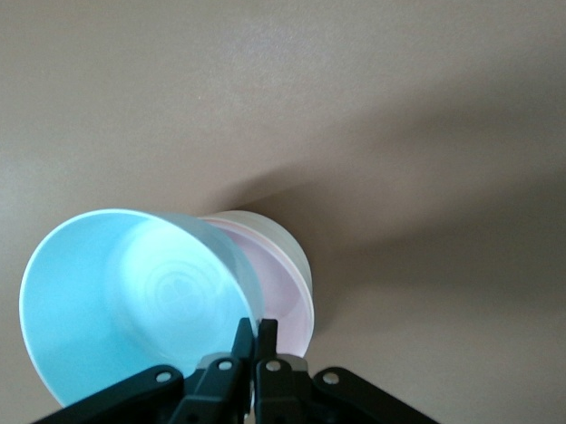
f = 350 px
So which is further, the surface at (72, 27) or the surface at (531, 61)? Format: JSON

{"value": "surface at (72, 27)"}

Between the surface at (453, 130) and the surface at (260, 407), what's closest to the camera? Format: JSON

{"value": "surface at (260, 407)"}

What's the distance to the white bowl at (286, 243) from the camera position in inches? Format: JSON

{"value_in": 8.5}

the camera and the surface at (385, 164) more than 10 in apart? Format: JSON

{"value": false}

how far is the white bowl at (286, 243) from the surface at (385, 164) in real life
Use inches. Format: JSON

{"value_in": 3.0}

depth of the surface at (548, 126)
Use inches. Format: JSON

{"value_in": 7.1}

Looking at this photo, what's the depth of the surface at (259, 263) in inches? Format: JSON

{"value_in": 8.7}

I need the actual distance from the surface at (260, 407) to the surface at (453, 130), not the on-screen one. Use inches. Format: JSON

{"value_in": 6.9}

